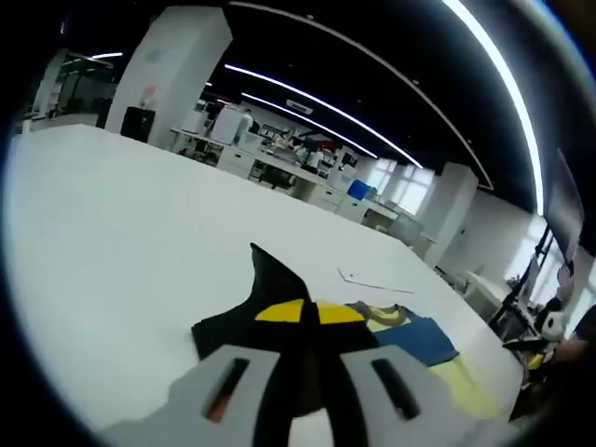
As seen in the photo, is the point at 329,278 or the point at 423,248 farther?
the point at 423,248

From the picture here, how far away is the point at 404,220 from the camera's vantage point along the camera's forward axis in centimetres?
263.6

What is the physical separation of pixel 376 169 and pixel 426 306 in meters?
6.507

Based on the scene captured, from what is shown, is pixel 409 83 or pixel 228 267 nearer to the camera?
pixel 228 267

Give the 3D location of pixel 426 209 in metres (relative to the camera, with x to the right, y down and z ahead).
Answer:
(2.973, -0.217, 4.304)

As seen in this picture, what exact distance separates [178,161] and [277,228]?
569 millimetres

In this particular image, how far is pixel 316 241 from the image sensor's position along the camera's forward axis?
58.8 centimetres

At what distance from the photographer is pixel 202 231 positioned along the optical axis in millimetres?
363

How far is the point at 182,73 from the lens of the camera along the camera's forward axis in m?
1.510

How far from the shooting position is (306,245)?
0.537 metres

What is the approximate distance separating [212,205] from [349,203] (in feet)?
7.309

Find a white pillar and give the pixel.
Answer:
(163, 70)

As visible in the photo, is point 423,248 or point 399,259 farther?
point 423,248

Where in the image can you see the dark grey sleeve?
[247,312]

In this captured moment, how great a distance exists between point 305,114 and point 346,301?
6.282 meters

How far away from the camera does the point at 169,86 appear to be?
1.433 metres

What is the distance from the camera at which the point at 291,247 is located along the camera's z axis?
1.590 ft

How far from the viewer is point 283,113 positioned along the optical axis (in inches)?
221.56

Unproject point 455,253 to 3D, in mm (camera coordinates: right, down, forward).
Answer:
(3877, 918, 4019)
